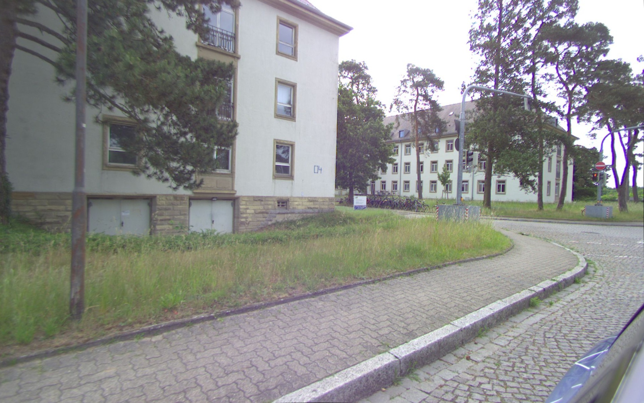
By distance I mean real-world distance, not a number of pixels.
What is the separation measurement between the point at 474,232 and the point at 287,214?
12732 mm

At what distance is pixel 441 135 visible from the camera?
59603mm

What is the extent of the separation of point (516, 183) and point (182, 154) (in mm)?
53529

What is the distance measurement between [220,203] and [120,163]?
5.02 meters

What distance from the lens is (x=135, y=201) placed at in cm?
1526

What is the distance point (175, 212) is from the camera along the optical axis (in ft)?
52.5

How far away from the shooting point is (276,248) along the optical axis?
685 centimetres

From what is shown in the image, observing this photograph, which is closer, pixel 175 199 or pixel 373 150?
pixel 175 199

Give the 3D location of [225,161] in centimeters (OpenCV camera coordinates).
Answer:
(-552, -211, 1992)

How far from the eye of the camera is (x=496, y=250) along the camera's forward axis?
26.9 ft

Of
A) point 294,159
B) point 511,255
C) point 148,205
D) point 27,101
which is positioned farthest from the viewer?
point 294,159

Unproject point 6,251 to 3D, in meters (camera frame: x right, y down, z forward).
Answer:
(-4.47, 0.74, 4.78)

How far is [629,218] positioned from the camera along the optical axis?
79.4ft

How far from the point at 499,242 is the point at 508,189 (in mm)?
48622

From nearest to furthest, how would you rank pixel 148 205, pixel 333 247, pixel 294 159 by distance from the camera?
pixel 333 247 → pixel 148 205 → pixel 294 159

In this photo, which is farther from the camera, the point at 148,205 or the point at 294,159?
the point at 294,159

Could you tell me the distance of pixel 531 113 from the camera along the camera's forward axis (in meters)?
24.9

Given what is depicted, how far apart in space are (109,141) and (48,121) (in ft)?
6.98

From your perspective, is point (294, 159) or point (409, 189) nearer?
point (294, 159)

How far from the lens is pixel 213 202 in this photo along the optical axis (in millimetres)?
17605

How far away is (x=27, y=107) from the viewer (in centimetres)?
1252

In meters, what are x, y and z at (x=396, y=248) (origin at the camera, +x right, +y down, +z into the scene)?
(1.58, 0.97, 6.63)

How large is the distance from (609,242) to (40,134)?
21.4m
